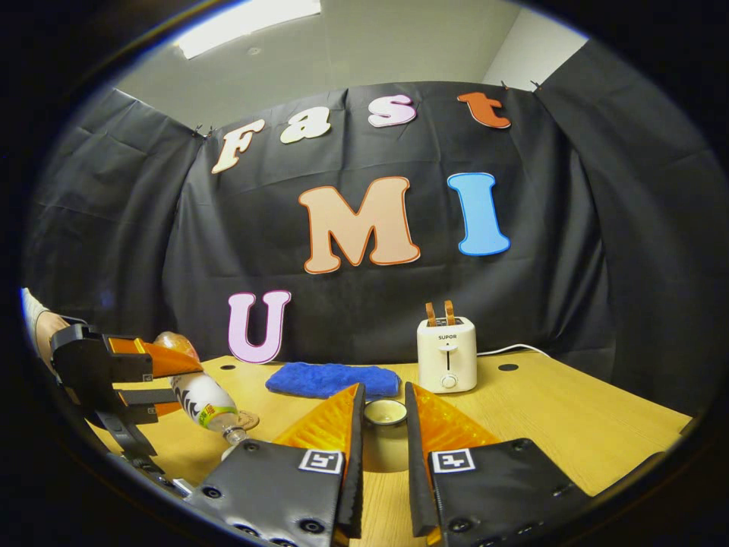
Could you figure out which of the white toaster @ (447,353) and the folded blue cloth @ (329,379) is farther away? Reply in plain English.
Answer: The folded blue cloth is further.
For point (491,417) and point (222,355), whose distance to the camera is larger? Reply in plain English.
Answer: The farther one is point (222,355).
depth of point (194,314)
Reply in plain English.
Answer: The depth is 88.3 centimeters.
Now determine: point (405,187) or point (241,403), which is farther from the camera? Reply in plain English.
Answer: Point (405,187) is further.
